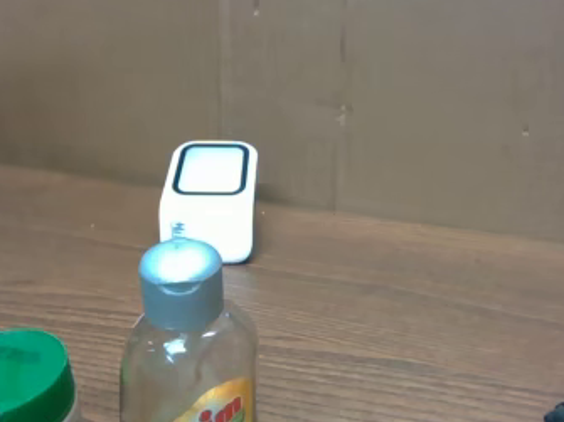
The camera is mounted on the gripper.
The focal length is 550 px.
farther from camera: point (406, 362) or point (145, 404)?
point (406, 362)
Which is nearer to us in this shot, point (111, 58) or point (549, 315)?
point (549, 315)
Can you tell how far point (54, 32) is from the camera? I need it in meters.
0.715 meters
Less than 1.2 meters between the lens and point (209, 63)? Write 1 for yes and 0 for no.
1
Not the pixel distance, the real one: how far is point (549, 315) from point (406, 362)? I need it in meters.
0.148 meters
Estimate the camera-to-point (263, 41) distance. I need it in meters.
0.616 meters
